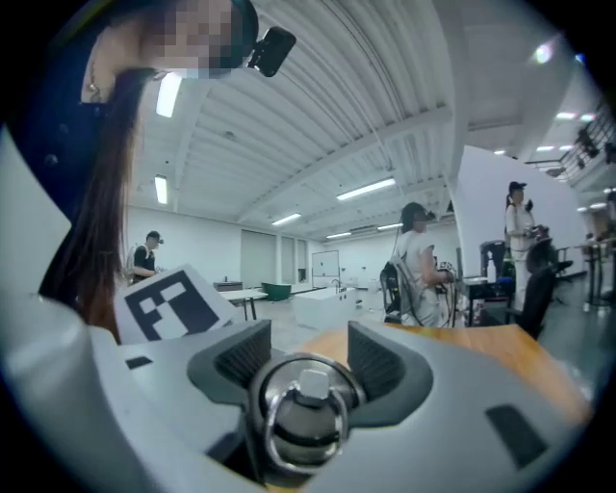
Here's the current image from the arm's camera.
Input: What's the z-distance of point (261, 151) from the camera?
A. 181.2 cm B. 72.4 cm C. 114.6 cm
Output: A. 181.2 cm
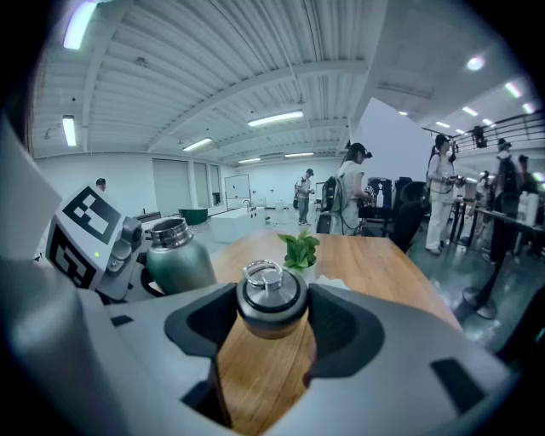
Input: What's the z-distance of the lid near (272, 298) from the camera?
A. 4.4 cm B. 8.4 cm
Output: B. 8.4 cm
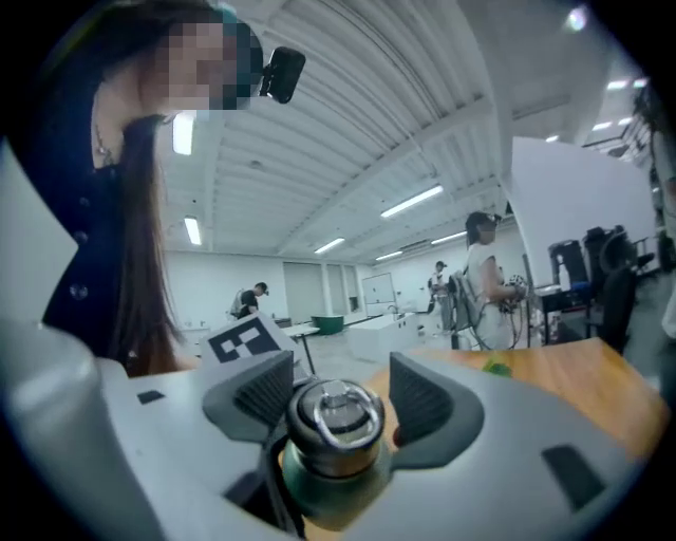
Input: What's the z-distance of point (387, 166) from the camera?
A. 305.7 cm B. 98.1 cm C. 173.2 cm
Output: C. 173.2 cm
